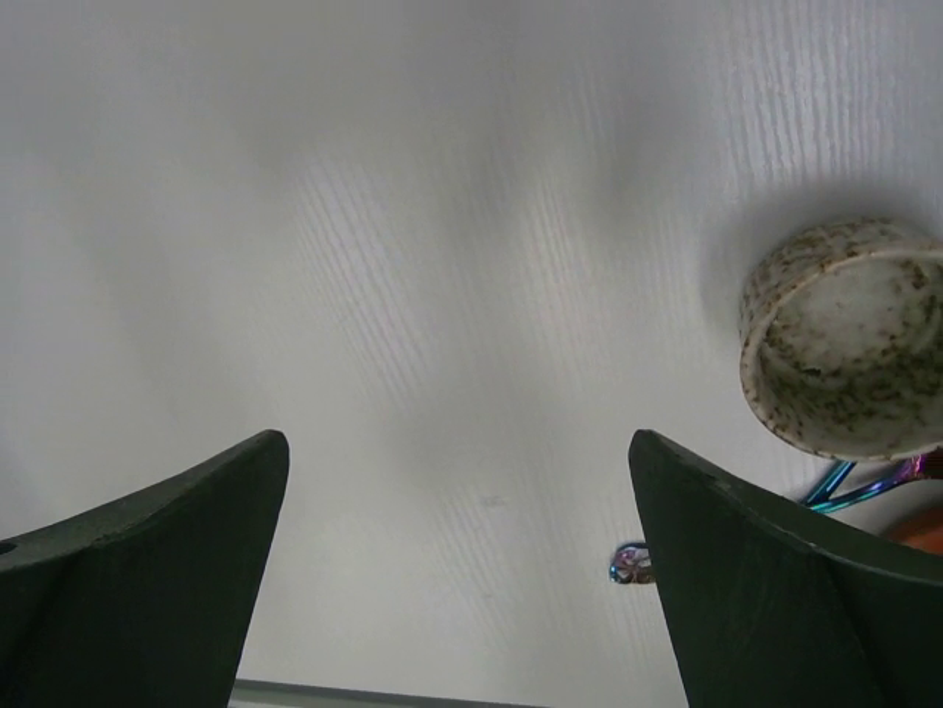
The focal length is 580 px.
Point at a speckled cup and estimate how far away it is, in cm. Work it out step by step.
Position in the image: (846, 341)
Edge pixels: (840, 219), (840, 459)
Span in the image = 459 - 219 = 240 px
Real span ≈ 7.5 cm
Distance = focal length * real span / span in the image = 580 * 7.5 / 240 = 18.1 cm
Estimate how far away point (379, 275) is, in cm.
23.3
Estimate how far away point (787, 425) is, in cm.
18.3
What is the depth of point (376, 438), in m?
0.279
